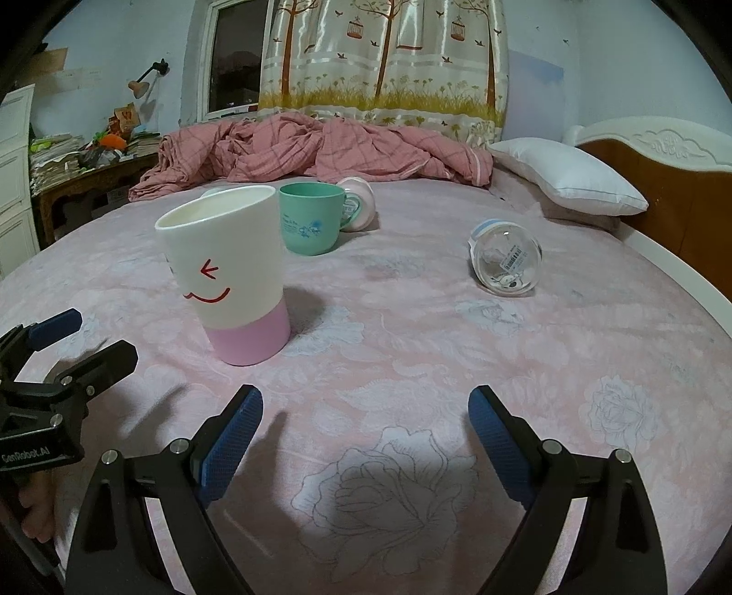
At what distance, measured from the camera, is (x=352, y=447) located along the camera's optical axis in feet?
0.409

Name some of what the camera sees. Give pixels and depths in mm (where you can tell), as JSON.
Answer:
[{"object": "clear glass cup", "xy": [506, 261]}, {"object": "pinkish cup", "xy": [359, 208], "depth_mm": 425}]

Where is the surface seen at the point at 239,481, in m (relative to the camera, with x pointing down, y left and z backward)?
(0.079, 0.058, -0.102)

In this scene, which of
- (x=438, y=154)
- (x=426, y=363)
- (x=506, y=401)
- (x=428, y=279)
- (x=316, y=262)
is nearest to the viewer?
(x=506, y=401)

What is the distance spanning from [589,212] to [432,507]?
36.07 inches

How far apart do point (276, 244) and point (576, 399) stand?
223 millimetres

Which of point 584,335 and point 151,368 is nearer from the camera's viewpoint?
point 151,368

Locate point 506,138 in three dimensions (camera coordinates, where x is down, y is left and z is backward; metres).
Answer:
(-0.841, -0.690, -1.069)

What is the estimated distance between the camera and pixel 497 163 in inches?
40.34

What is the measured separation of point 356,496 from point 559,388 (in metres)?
0.153

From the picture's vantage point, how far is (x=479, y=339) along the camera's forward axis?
20.3 centimetres

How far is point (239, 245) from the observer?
132mm

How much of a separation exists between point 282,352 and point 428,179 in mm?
1050

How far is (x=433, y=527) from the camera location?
0.091 metres

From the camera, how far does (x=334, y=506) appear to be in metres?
0.098

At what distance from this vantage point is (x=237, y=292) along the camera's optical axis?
0.146 meters

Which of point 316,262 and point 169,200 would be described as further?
point 169,200

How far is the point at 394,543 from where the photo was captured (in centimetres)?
8.5
